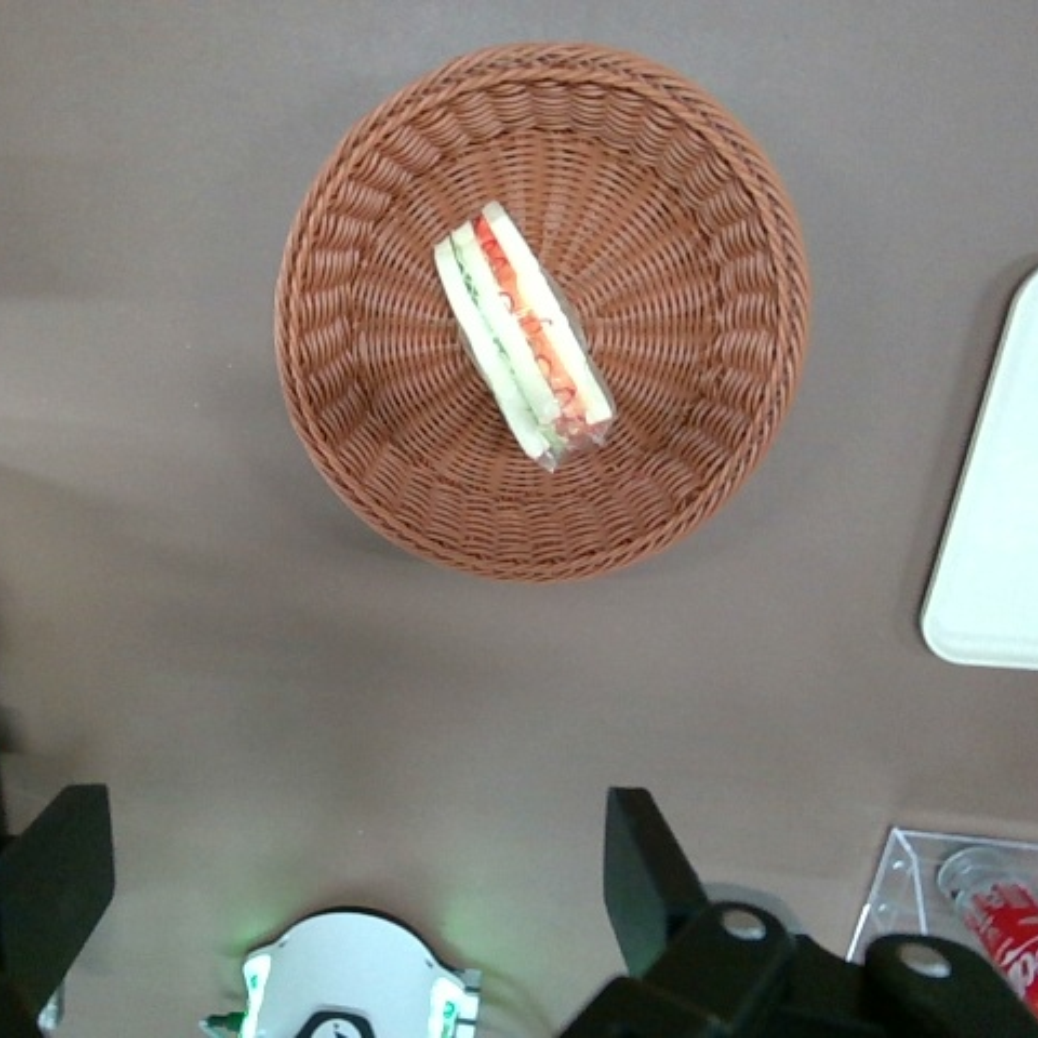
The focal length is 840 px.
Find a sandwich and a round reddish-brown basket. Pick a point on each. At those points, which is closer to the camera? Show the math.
Sandwich: pixel (524, 340), depth ~ 42.5 cm
Round reddish-brown basket: pixel (381, 411), depth ~ 53.1 cm
Comparison: 42.5 < 53.1
Closer to the camera: sandwich
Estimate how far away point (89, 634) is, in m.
0.622
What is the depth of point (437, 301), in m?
0.498
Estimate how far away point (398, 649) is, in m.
0.605
